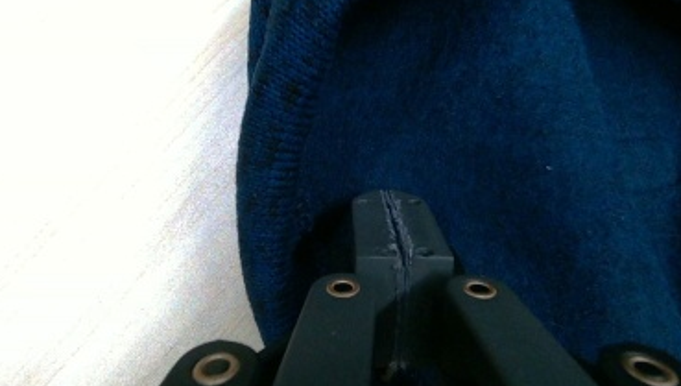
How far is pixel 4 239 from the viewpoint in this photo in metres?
0.11

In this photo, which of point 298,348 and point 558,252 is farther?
point 558,252

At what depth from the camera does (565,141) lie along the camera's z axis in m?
0.12

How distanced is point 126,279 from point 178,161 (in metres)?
0.04

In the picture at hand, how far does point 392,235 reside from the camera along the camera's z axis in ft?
0.28

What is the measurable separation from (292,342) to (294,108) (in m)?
0.05

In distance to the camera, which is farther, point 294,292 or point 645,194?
point 645,194

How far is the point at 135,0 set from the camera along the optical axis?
0.425 ft

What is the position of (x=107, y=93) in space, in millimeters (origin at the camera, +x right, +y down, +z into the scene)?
(-69, -30, 120)

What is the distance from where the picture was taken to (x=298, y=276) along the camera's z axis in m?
0.09

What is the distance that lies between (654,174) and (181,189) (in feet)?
0.50

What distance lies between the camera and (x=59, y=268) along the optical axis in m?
0.11

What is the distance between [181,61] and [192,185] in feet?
0.13

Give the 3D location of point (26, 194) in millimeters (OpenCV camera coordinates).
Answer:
(-85, 1, 110)

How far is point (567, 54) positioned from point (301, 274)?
0.361ft

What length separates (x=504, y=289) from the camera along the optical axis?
72mm

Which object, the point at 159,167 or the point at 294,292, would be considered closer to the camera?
the point at 294,292

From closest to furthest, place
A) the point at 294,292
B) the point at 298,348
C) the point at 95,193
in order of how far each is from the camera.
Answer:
the point at 298,348, the point at 294,292, the point at 95,193

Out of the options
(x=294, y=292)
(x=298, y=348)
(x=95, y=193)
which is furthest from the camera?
(x=95, y=193)

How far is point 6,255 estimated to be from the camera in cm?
10.6

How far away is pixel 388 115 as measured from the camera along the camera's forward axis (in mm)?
110

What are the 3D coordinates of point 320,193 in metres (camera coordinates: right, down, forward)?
(-0.005, 0.000, 0.099)

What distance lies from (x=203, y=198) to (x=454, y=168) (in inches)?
2.82
